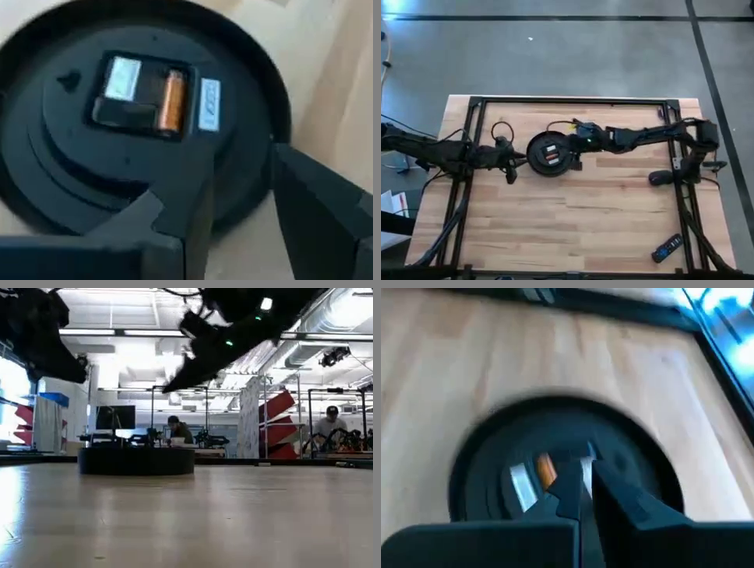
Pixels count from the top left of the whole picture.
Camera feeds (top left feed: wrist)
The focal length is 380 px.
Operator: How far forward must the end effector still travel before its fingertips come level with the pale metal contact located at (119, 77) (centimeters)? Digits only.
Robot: 14.8
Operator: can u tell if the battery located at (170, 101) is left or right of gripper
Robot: left
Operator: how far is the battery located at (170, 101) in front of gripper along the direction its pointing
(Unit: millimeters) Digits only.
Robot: 136
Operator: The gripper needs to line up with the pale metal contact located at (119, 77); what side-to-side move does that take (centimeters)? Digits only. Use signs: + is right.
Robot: -7.1
